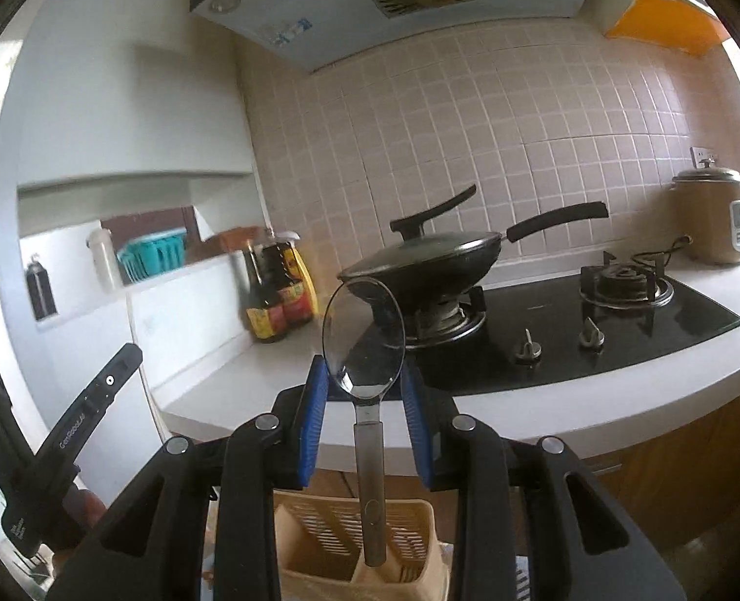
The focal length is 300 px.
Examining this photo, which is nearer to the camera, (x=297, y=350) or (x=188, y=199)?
(x=297, y=350)

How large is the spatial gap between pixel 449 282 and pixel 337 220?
0.508m

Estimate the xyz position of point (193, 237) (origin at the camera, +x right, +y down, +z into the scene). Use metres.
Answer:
(-0.659, -0.235, 0.966)

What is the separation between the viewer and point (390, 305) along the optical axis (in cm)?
14.4

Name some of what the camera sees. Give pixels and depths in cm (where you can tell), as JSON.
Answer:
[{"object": "basket", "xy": [318, 537], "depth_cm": 21.8}, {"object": "spoon", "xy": [364, 337]}, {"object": "stove", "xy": [563, 337], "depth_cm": 37.7}]

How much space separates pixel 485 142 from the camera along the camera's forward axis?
0.661 metres

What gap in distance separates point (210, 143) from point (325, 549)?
925mm

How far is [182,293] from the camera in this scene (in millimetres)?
581

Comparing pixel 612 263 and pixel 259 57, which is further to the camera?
pixel 259 57

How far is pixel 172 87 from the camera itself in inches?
20.48

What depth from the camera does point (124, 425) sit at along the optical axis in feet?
1.252

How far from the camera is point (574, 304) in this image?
1.519 feet

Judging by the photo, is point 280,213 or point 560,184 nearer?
point 560,184

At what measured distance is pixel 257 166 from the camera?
34.35 inches

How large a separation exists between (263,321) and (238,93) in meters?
0.788

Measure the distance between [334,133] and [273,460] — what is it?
879 millimetres

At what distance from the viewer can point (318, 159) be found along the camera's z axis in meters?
0.808

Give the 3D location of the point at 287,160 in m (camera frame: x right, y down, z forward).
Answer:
(-0.256, -0.435, 0.836)
